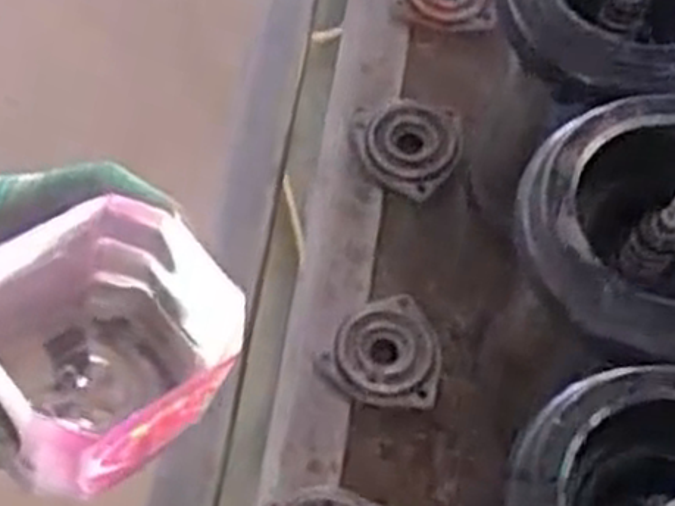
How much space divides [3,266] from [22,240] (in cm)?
1.3

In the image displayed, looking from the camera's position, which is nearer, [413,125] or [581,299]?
[581,299]

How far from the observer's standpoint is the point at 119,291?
455 mm

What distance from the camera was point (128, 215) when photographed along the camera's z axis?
39.7 centimetres

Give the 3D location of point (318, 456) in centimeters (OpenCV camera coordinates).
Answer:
(-1.0, 11.1, 60.5)

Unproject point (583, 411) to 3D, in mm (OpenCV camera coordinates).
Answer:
(90, 59, 424)

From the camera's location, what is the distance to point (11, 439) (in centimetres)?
37.0

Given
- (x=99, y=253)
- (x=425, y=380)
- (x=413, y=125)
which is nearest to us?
(x=99, y=253)

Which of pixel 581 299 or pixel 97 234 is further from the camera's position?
pixel 581 299

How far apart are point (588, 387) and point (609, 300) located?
4.0 cm

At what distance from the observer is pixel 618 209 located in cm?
55.3

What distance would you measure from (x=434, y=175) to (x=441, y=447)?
0.16m

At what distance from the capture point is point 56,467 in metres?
0.39

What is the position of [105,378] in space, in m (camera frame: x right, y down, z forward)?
(-0.098, 0.053, 0.459)

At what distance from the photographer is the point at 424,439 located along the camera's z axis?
65.7 cm

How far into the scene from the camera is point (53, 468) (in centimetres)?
38.7

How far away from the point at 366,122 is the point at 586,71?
0.21 metres

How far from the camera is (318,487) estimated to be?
58.9 cm

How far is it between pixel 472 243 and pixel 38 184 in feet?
1.40

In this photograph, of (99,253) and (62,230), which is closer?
(62,230)

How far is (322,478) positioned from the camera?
1.944 ft

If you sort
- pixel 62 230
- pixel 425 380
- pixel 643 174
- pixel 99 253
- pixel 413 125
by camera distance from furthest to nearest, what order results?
pixel 413 125
pixel 425 380
pixel 643 174
pixel 99 253
pixel 62 230
